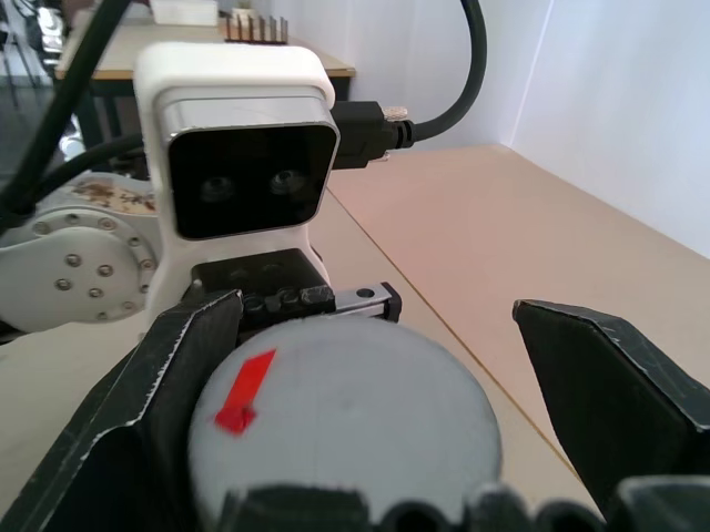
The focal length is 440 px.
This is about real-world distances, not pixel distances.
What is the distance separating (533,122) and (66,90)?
0.79m

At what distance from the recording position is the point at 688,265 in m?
0.56

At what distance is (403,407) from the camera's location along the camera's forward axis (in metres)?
0.07

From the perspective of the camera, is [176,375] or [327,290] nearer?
[176,375]

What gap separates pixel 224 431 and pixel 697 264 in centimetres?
69.2

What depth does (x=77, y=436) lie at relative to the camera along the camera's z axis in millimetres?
55

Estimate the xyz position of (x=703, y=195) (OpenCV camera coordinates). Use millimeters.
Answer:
(450, -88, 549)

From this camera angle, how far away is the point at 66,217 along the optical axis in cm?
15.9

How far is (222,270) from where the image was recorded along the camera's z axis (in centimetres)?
13.2

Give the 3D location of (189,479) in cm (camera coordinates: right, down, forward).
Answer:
(-2.3, 3.1, 6.3)

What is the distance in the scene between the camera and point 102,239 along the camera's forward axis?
0.538 feet

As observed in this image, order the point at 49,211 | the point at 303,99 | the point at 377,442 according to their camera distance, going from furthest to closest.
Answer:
the point at 49,211
the point at 303,99
the point at 377,442

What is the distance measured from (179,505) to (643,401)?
0.225 feet

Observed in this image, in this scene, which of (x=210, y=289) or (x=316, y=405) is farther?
(x=210, y=289)

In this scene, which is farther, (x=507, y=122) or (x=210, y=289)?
(x=507, y=122)

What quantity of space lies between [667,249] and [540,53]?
0.38 meters

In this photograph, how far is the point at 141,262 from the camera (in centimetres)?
17.4

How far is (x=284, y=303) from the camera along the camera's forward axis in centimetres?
12.1

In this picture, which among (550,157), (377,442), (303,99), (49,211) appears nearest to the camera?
(377,442)

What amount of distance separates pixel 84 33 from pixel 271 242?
2.84 inches

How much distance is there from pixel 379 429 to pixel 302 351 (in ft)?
0.07

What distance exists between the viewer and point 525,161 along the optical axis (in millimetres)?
835

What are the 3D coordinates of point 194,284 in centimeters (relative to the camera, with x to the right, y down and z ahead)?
(-4.6, 0.6, 13.1)
